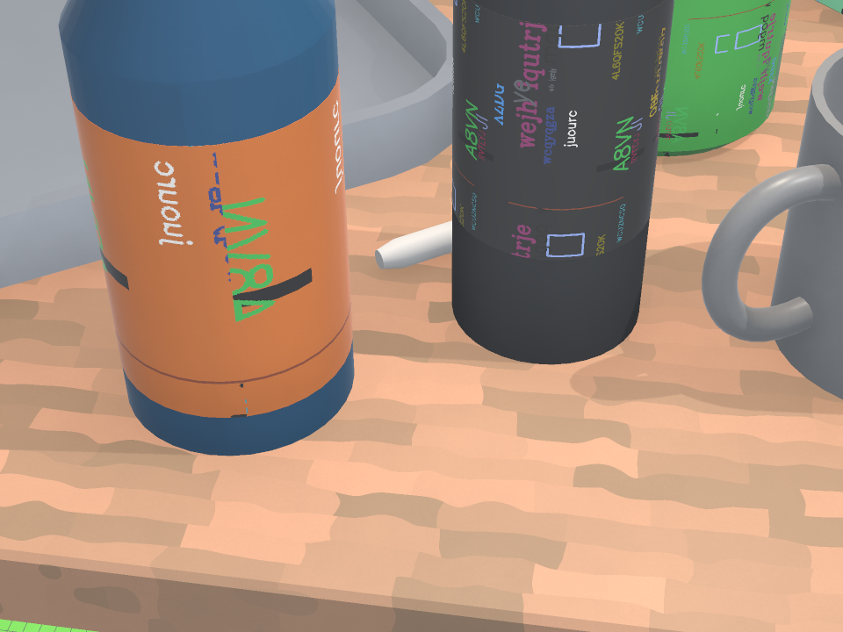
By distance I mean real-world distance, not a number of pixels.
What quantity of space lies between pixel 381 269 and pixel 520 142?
96 millimetres

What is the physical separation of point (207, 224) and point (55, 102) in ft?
0.73

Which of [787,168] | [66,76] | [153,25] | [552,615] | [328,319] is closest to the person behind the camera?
[153,25]

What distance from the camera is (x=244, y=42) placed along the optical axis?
0.34m

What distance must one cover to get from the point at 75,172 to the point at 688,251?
0.718 ft

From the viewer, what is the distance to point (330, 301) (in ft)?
1.30

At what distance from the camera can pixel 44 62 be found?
1.900ft

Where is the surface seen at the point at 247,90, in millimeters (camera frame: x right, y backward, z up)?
(-41, -338, 53)

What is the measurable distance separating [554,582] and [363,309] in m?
0.12

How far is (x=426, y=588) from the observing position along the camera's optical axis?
37.3cm

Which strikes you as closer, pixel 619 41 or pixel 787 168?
pixel 619 41

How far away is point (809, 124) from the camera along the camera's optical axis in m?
0.41

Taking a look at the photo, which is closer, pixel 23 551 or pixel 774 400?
pixel 23 551

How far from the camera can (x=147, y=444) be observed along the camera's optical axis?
1.360 ft

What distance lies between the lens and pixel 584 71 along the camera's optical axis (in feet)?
1.23

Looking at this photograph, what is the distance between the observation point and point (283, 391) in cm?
40.0

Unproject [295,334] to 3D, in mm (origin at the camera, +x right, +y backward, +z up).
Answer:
(-34, -391, -5)

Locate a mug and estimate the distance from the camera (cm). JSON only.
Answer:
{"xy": [803, 249], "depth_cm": 41.7}
